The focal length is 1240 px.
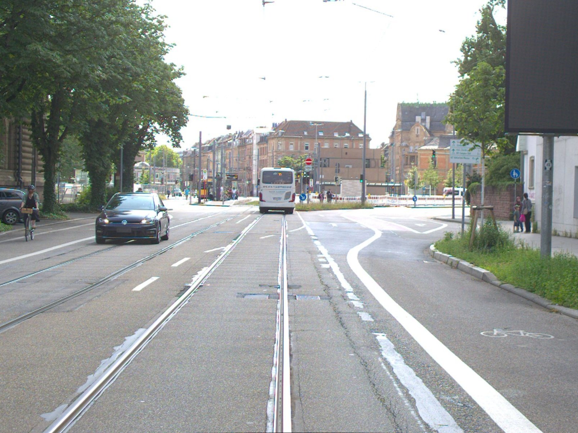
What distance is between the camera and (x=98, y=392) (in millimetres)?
9576

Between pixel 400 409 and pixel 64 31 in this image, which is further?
pixel 64 31

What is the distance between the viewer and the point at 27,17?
41.6 metres

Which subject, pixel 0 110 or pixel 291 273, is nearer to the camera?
pixel 291 273

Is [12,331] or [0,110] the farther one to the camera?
[0,110]

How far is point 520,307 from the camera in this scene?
723 inches

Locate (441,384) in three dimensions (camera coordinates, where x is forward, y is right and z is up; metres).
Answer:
(10.09, 1.24, -1.37)

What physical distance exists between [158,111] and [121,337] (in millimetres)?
62963

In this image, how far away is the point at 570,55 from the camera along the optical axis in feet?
80.4

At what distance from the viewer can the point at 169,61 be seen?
73039 millimetres

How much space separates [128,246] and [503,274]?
36.9 ft

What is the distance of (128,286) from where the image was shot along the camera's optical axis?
19595 millimetres

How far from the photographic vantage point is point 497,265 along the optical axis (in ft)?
85.1

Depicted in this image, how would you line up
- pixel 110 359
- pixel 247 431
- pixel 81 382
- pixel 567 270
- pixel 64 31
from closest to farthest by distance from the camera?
pixel 247 431 < pixel 81 382 < pixel 110 359 < pixel 567 270 < pixel 64 31

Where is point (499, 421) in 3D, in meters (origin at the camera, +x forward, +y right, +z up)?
(8.49, 1.44, -1.40)

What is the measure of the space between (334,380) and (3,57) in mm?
32696

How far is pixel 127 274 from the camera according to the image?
73.6 ft

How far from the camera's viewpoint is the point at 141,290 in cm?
1900

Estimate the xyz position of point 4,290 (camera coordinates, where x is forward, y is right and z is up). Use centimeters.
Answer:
(1852, -425, -110)

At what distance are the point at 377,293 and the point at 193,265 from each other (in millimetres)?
6231

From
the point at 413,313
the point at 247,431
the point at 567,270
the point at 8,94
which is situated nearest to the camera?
the point at 247,431

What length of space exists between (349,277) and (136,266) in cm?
452

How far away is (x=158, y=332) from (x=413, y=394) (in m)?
4.67
